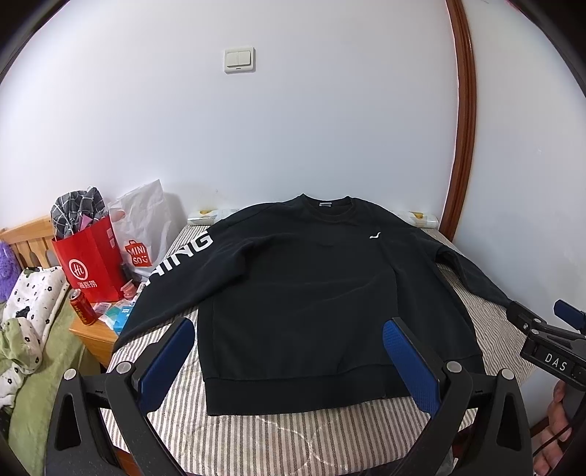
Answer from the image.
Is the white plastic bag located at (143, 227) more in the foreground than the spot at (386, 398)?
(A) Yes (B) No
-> B
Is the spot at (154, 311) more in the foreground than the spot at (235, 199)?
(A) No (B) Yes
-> B
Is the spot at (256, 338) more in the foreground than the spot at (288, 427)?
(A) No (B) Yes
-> A
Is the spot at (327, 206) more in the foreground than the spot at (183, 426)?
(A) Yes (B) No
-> B
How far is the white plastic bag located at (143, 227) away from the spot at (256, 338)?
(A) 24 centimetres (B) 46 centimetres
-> B
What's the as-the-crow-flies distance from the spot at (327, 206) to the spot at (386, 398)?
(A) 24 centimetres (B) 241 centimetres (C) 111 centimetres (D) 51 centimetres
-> D
